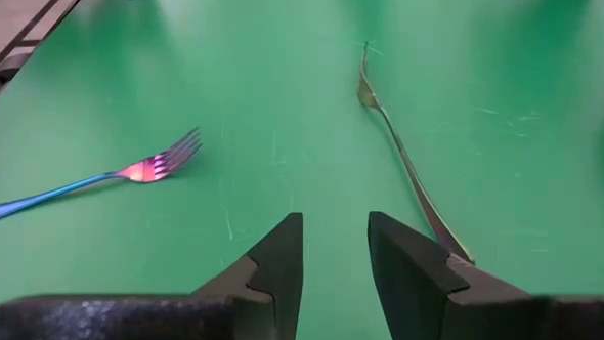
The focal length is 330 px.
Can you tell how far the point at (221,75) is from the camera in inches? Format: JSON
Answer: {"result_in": 12.3}
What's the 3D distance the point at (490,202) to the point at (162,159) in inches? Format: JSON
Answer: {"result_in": 9.2}
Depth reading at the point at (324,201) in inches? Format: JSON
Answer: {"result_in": 8.9}
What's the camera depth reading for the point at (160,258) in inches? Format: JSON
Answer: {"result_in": 8.5}
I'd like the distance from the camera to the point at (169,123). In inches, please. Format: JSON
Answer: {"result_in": 11.2}
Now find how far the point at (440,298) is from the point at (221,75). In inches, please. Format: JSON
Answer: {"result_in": 11.6}
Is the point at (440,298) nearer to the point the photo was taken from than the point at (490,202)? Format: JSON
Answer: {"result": true}
